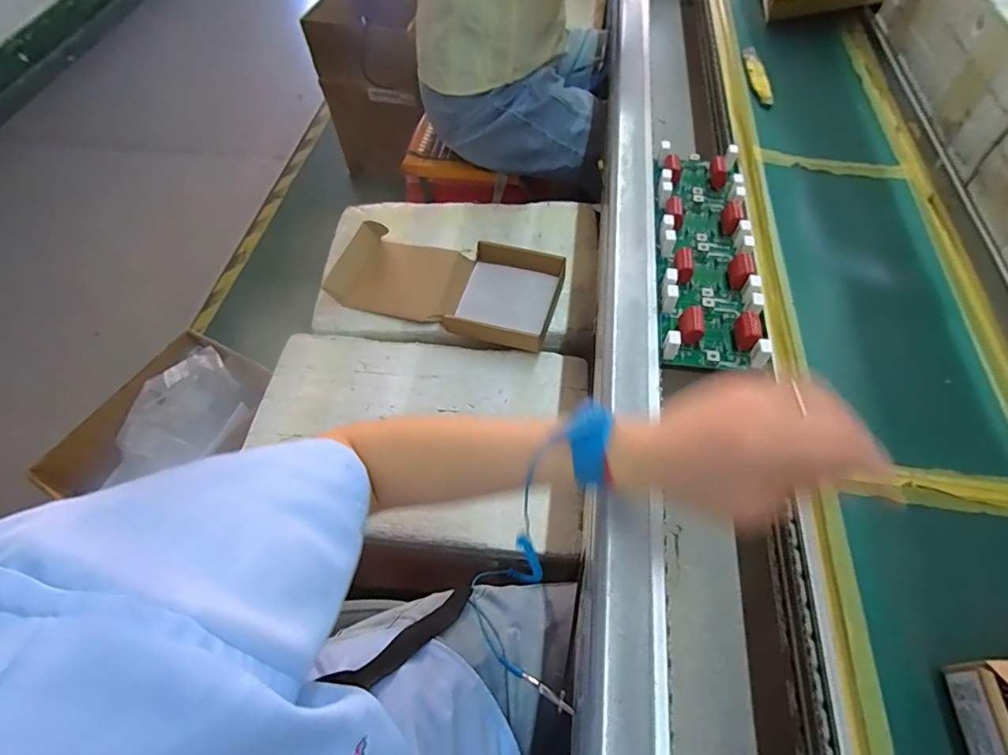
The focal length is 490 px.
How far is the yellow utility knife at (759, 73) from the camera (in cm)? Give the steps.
Edges: (747, 47), (767, 107)
True size across the view ≈ 8.3 cm
Size in pixels = sqrt((767 - 747)^2 + (107 - 47)^2) = 63 px
Distance = focal length * true size / size in pixels = 490 * 8.3 / 63 = 64.6 cm
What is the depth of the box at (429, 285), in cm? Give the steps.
Edges: (334, 263), (556, 307)
True size across the view ≈ 34.6 cm
Size in pixels = sqrt((556 - 334)^2 + (307 - 263)^2) = 226 px
Distance = focal length * true size / size in pixels = 490 * 34.6 / 226 = 75.0 cm
